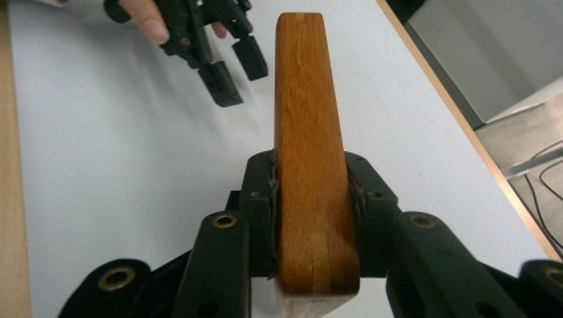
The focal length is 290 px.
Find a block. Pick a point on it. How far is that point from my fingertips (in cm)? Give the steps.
Where the fingertips would meet: at (303, 175), depth ≈ 11.2 cm
Block: at (310, 133), depth ≈ 10.0 cm
Forward = object depth - fingertip depth = 10.0 - 11.2 = -1.2 cm
Right of the fingertips ≈ 0.1 cm
Down from the fingertips ≈ -1.5 cm
Distance = √(forward² + right² + down²) = √((-1.2)² + 0.1² + (-1.5)²) = 1.9 cm
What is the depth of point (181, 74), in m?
0.287
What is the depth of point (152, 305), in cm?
6.0
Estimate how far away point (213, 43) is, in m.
0.320
